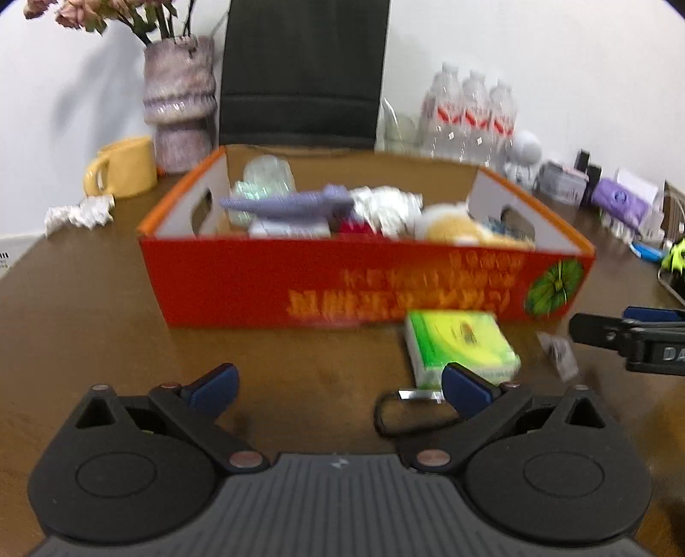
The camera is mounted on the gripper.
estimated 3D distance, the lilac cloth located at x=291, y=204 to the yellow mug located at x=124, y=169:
12.7 inches
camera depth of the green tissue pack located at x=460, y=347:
7.1 inches
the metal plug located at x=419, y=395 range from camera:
6.8 inches
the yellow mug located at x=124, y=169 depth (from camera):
14.3 inches
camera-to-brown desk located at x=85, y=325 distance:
7.3 inches
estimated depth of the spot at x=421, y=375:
6.7 inches
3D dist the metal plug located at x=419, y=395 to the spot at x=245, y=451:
5.1 inches
